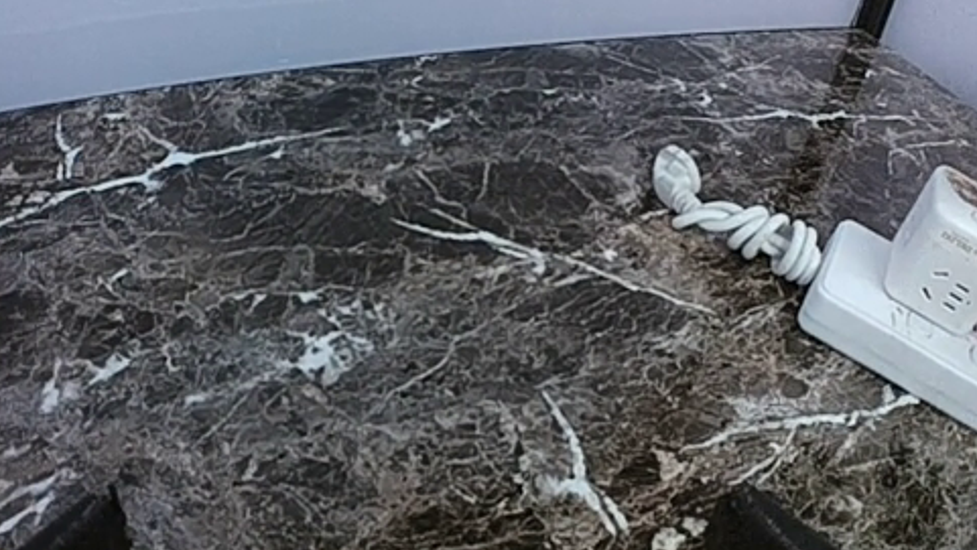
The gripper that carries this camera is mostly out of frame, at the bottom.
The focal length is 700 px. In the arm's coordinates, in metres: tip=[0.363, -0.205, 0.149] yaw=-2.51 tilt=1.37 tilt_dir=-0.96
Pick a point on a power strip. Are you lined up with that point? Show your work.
Power strip: at (963, 374)
Going straight down, the gripper lands: below the image
Gap right in the image ≈ 0.277 m
Gap up in the image ≈ 0.107 m
Image right, in the arm's axes = (cos(yaw), sin(yaw)) = (cos(-2.51), sin(-2.51)) = (-0.807, -0.590)
Image up, in the arm's axes = (-sin(yaw), cos(yaw)) = (0.590, -0.807)
Move = gap right × image right + gap up × image up = 0.277 × (-0.807, -0.590) + 0.107 × (0.590, -0.807) = (-0.160, -0.250) m
Target = tip + move = (0.363, -0.205) + (-0.160, -0.250) = (0.203, -0.455) m
Length of the move = √((-0.160)² + (-0.250)²) = 0.297 m
Lined up (within 0.02 m)? 0.297 ≥ 0.02, so no
